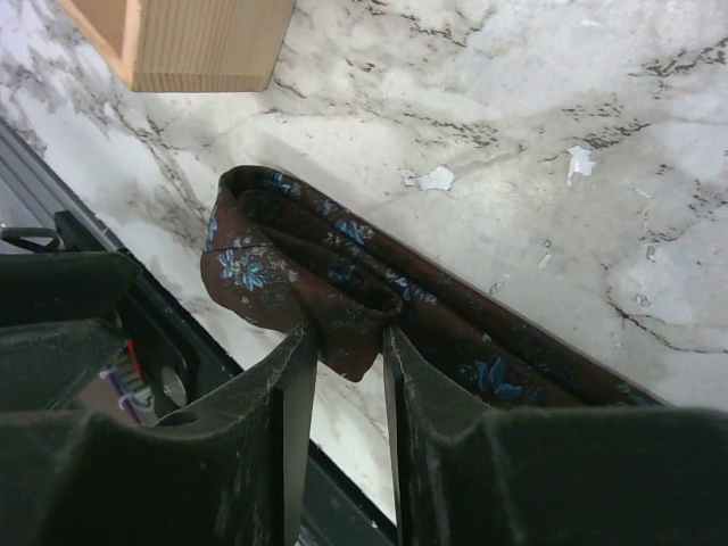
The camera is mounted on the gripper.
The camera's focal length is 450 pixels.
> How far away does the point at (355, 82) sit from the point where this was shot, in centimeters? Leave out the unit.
14.6
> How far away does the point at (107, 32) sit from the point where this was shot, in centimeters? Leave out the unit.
13.9
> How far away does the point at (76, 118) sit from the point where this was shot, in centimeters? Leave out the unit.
29.9
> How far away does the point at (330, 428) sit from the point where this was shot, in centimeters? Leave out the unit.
21.5
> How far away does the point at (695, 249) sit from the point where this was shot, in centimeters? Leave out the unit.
10.0
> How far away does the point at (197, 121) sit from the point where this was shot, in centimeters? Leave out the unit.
21.0
